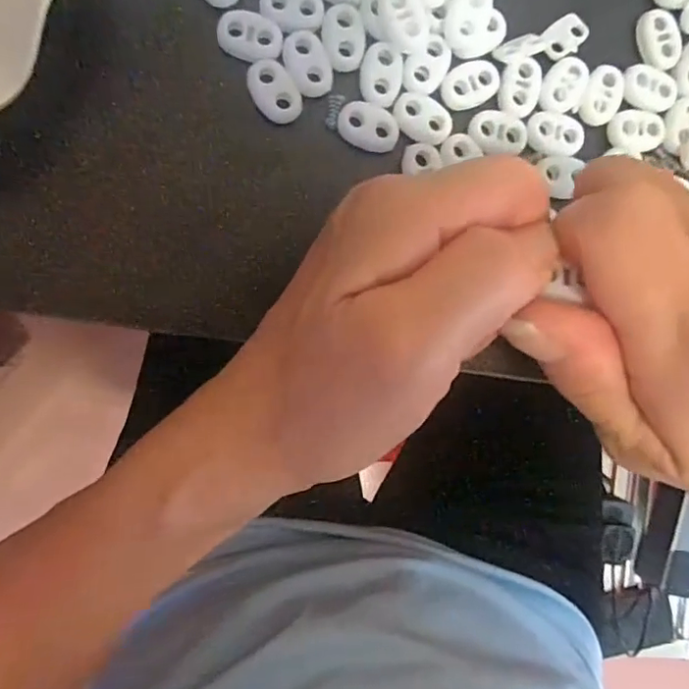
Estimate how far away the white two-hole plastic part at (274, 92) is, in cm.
19.3
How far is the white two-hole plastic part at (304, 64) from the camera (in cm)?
19.4
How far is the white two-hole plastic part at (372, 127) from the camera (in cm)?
19.9
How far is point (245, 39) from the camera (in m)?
0.188
